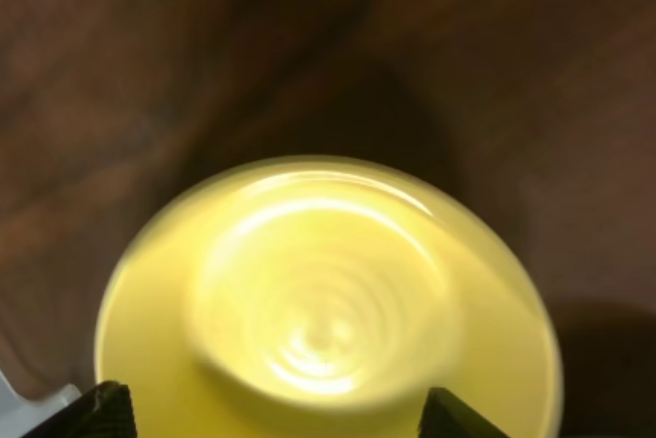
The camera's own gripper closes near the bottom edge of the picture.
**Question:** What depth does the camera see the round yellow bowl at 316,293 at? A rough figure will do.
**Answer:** About 17 cm from the camera.

